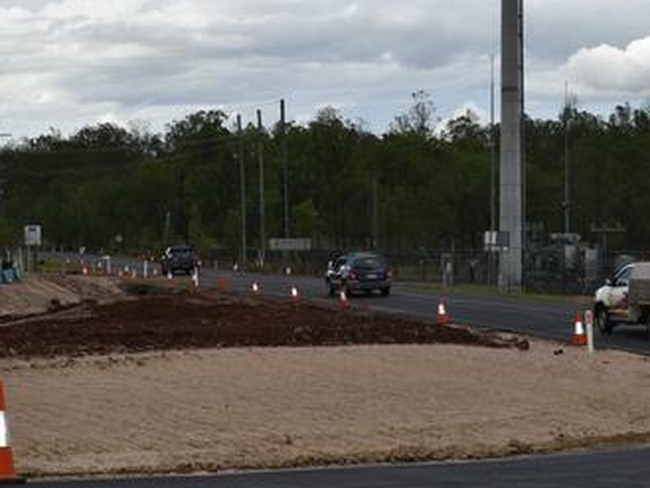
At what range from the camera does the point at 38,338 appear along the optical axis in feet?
118

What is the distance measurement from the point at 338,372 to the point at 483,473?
1140 centimetres

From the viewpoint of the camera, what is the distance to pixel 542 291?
75372 mm

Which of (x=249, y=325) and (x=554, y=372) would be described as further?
(x=249, y=325)

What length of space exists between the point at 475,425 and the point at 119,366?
7345mm

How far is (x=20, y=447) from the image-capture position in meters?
18.7

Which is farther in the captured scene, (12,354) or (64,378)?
(12,354)

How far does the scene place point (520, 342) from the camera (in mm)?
36975

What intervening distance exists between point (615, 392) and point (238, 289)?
170 ft

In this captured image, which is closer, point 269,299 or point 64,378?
point 64,378

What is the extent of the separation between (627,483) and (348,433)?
611 centimetres

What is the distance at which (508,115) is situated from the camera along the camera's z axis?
72445 mm

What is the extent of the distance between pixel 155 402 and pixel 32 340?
12468 mm

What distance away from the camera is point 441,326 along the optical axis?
4365 cm

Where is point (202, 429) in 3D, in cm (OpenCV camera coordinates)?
(-150, 228, 2105)

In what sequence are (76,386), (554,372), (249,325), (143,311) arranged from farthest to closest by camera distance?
(143,311)
(249,325)
(554,372)
(76,386)

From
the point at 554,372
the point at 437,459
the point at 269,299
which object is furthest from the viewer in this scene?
the point at 269,299

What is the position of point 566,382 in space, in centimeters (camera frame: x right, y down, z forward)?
(402, 230, 2849)

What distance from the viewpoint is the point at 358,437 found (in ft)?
69.4

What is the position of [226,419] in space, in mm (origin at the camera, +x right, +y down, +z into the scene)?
(-1270, 2262, 22094)

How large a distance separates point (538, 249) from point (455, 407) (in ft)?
175

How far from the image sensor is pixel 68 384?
80.9ft

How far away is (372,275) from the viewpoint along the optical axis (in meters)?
68.5
